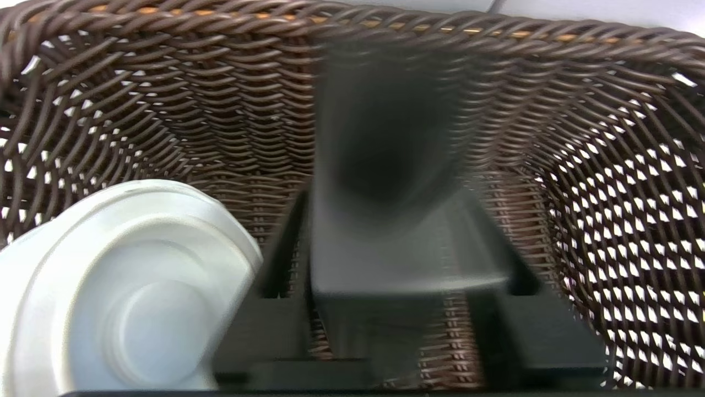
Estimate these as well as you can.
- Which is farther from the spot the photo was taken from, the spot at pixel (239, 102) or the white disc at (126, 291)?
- the spot at pixel (239, 102)
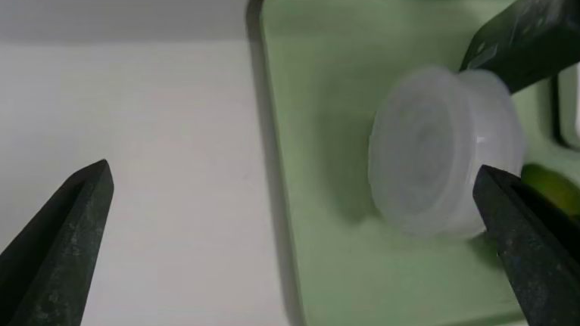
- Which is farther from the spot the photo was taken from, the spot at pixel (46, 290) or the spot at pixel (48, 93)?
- the spot at pixel (48, 93)
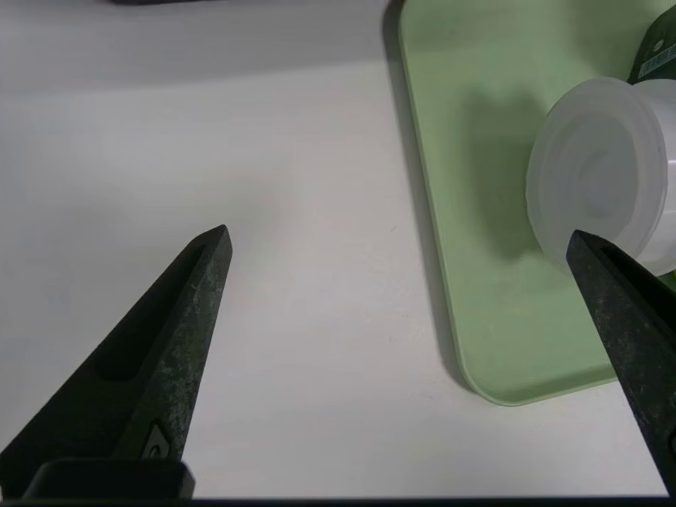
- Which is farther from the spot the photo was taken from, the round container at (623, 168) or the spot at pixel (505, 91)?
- the spot at pixel (505, 91)
